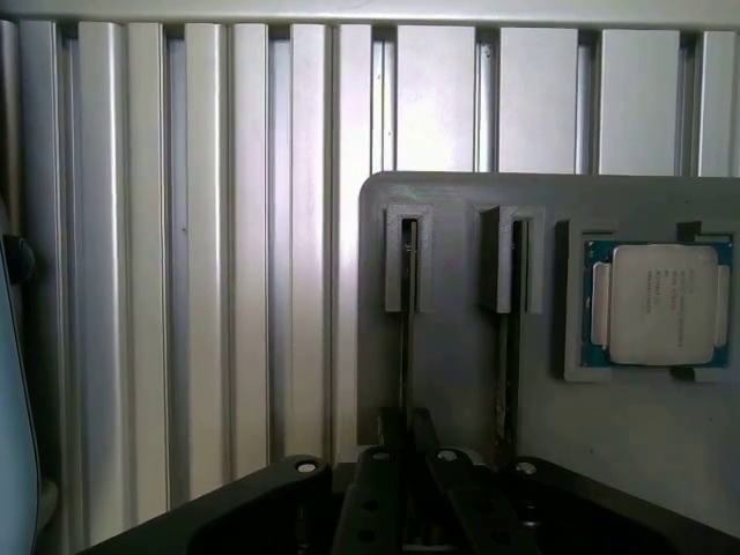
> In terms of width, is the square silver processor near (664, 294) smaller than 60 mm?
yes
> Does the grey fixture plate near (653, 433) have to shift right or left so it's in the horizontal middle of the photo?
left
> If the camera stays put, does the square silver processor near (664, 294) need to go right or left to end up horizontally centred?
left
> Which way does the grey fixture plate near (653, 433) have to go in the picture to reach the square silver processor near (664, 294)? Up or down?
up
